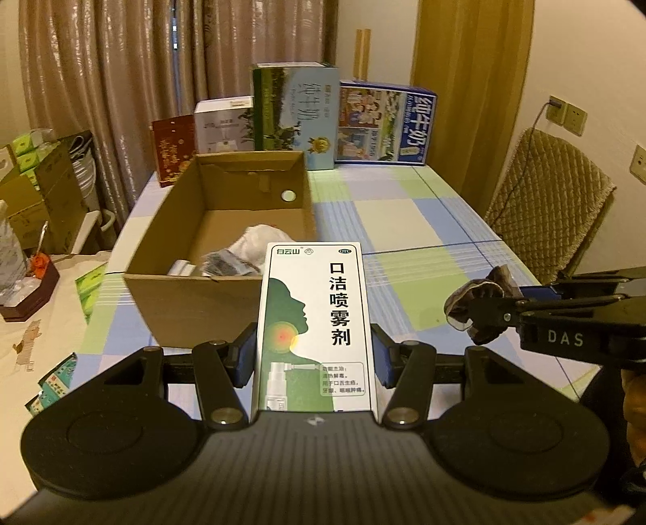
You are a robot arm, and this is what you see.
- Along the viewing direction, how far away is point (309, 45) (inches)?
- 51.1in.
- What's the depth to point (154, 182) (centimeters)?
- 70.0cm.
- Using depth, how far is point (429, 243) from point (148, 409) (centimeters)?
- 56.9cm.
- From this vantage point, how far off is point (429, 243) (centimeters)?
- 55.8cm.
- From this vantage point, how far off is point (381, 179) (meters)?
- 0.749m.
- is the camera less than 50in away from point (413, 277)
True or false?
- True.
